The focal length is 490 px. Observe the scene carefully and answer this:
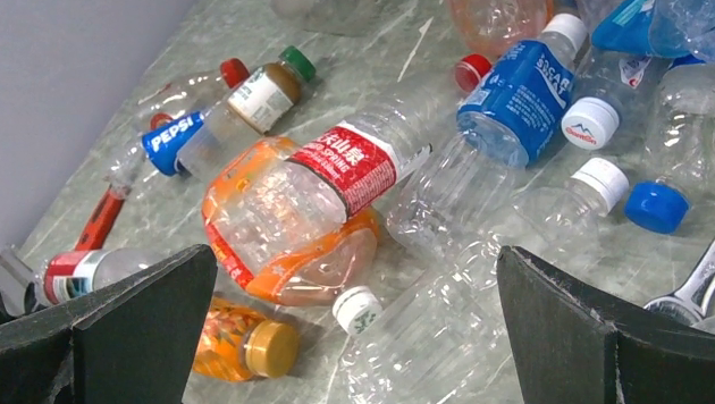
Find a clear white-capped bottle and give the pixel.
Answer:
(452, 344)

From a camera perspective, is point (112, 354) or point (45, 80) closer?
point (112, 354)

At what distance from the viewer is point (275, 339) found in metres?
0.36

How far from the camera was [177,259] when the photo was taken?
128 millimetres

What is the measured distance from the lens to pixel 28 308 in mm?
570

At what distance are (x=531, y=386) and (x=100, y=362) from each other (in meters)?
0.09

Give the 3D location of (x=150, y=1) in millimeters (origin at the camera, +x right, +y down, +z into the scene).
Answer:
(-335, -324, 798)

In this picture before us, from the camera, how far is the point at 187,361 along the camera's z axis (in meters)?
0.13

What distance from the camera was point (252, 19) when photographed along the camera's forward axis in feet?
2.28

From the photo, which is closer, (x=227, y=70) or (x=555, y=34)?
(x=555, y=34)

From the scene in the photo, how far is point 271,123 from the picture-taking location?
52.5 centimetres

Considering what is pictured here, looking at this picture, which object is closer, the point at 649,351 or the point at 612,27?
the point at 649,351

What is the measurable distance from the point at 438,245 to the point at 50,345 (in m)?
0.31

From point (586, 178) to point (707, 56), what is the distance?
0.09 metres

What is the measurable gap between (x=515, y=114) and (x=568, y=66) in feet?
0.20

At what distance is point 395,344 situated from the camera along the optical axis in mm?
346

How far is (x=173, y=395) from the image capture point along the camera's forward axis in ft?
0.40

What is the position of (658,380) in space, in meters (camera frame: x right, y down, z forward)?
(0.040, 0.024, 0.064)
